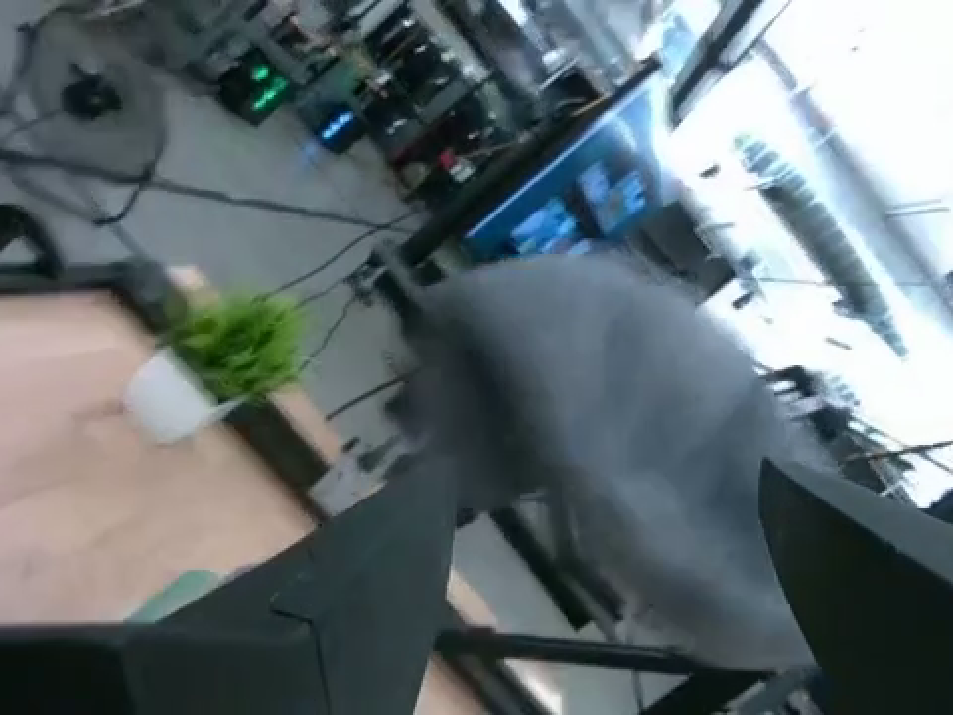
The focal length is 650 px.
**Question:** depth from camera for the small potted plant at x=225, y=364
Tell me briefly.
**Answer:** The small potted plant at x=225, y=364 is at a depth of 20.5 in.

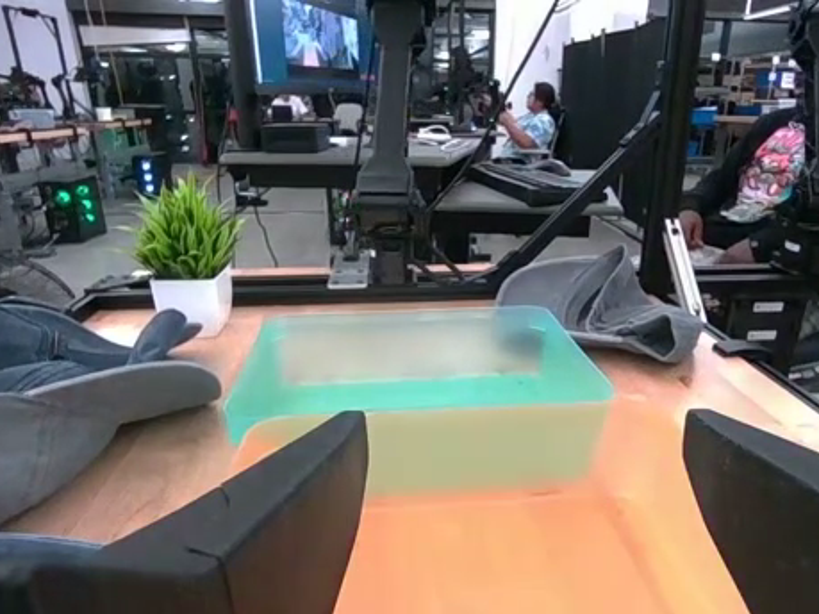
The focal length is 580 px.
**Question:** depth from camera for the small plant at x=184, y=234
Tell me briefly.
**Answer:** The small plant at x=184, y=234 is at a depth of 23.3 in.

